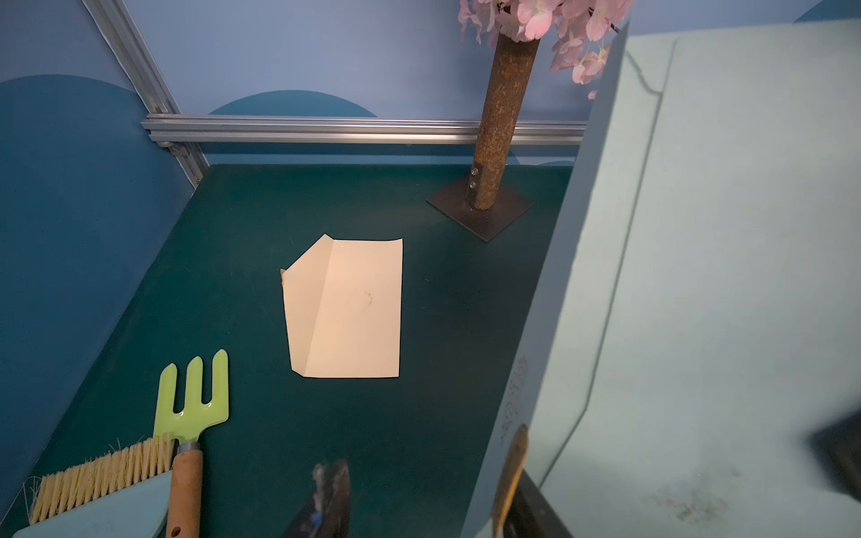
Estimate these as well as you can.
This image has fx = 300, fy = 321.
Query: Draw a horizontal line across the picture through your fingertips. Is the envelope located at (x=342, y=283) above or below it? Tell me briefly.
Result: In the picture, the envelope located at (x=342, y=283) is above the fingertips.
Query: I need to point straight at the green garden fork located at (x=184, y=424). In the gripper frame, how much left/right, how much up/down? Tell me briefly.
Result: Move 248 mm left and 165 mm down.
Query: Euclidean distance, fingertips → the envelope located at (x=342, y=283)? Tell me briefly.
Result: 351 mm.
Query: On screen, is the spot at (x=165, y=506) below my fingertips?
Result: Yes.
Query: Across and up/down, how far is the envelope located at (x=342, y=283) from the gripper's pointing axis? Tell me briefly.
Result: It's 115 mm left and 91 mm down.
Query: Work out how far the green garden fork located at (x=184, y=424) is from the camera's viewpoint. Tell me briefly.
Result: 310 mm from the camera.
